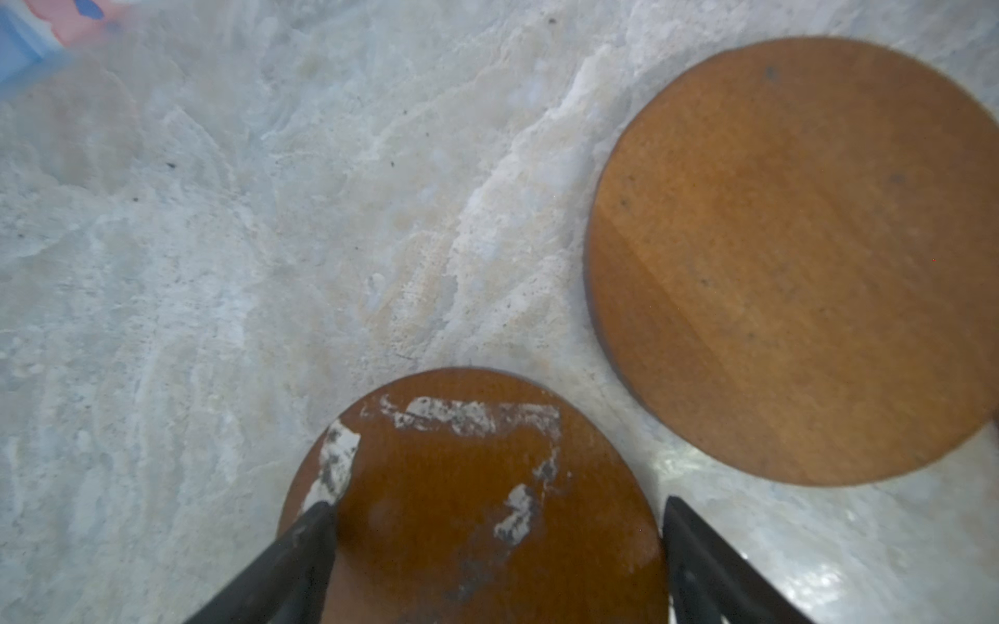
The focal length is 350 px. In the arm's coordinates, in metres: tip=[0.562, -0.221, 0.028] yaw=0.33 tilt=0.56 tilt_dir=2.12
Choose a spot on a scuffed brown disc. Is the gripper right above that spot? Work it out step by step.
Scuffed brown disc: at (428, 564)
Where the gripper would land: (488, 523)
Error right in the image ≈ -0.016 m
Error up in the image ≈ -0.009 m
Image right, in the arm's axes = (cos(yaw), sin(yaw)) = (cos(0.33), sin(0.33)) = (0.946, 0.324)
Image up, in the arm's axes = (-sin(yaw), cos(yaw)) = (-0.324, 0.946)
Move = error right · image right + error up · image up = -0.016 · (0.946, 0.324) + (-0.009) · (-0.324, 0.946) = (-0.012, -0.014) m
Target = tip + move = (0.562, -0.221) + (-0.012, -0.014) = (0.550, -0.235) m
Length of the move = √((-0.012)² + (-0.014)²) = 0.018 m
Lined up (within 0.02 m)? 0.018 < 0.02, so yes
